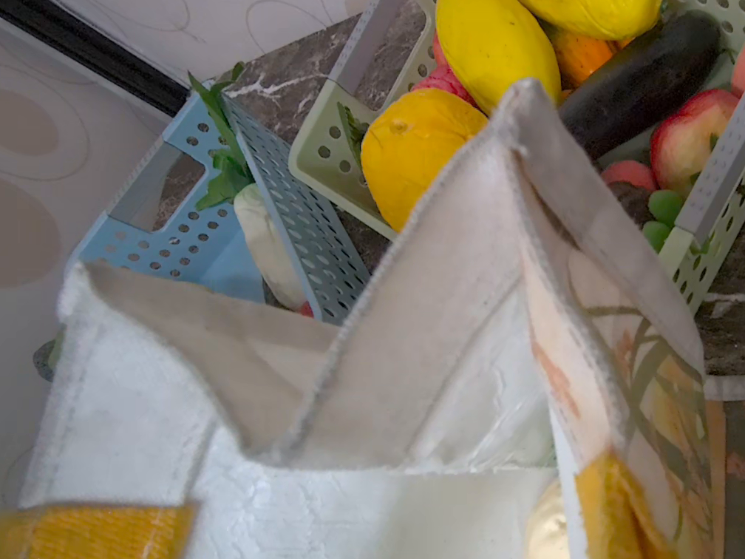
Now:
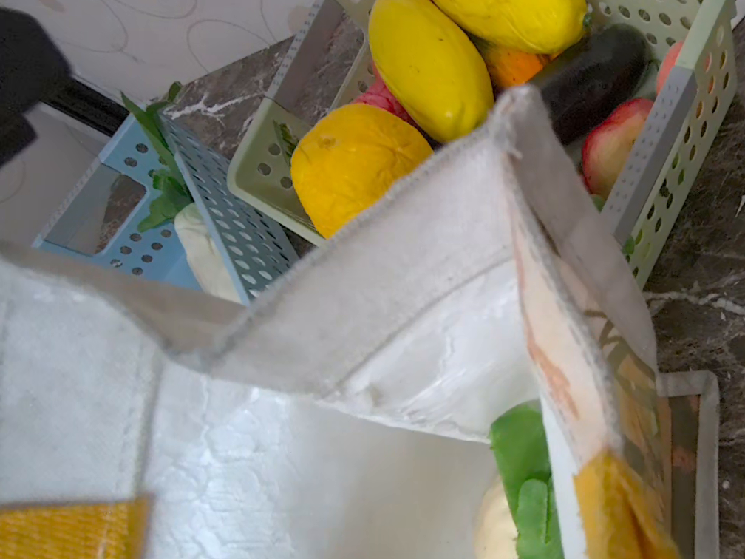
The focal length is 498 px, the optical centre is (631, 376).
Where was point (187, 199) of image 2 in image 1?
[247, 180]
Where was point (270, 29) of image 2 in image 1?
[326, 11]
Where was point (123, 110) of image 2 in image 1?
[183, 89]
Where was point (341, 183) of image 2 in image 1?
[413, 171]
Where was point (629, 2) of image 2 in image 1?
out of view
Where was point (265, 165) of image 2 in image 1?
[326, 148]
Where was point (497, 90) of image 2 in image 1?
[564, 77]
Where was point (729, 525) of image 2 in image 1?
out of view
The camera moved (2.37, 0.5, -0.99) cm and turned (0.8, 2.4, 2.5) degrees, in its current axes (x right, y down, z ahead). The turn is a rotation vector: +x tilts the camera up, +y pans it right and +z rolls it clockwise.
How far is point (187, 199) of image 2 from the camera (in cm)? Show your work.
Match in image 1: (247, 180)
Lens distortion: small, but non-square pixels can throw off triangulation
Depth by eye ≈ 40.2 cm
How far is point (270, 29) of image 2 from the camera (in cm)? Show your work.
Match in image 1: (326, 11)
Lens distortion: small, but non-square pixels can throw off triangulation
Depth by eye ≈ 51.2 cm
